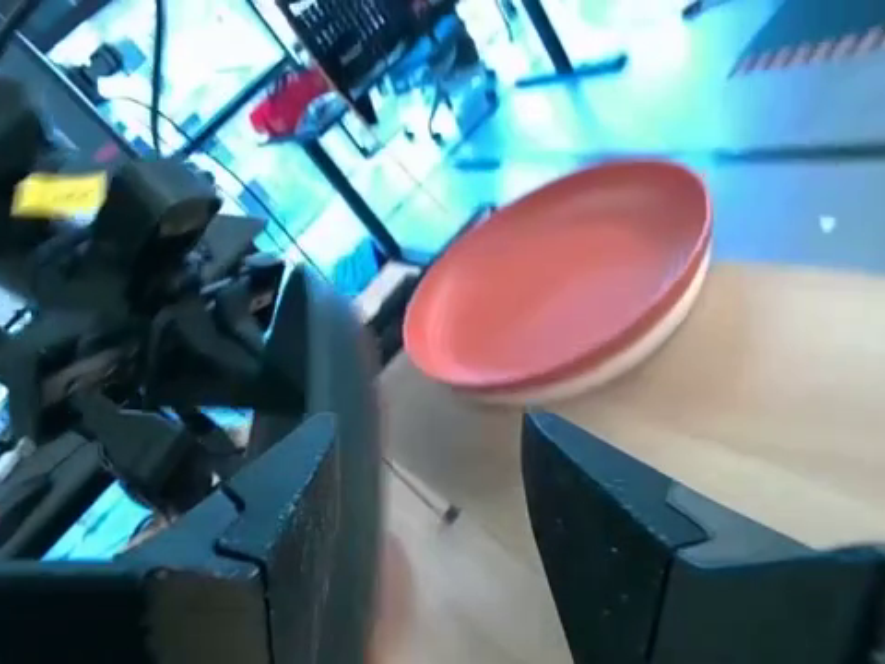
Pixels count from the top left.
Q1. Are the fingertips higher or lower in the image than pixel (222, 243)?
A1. The fingertips are lower in the image.

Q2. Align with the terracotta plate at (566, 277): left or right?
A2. Right!

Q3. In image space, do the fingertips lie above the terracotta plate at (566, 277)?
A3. No.

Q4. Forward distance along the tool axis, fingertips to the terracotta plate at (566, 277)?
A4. Something like 26.7 cm.

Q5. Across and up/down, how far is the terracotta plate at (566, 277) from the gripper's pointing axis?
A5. Move the gripper 11.0 cm right and 4.2 cm down.

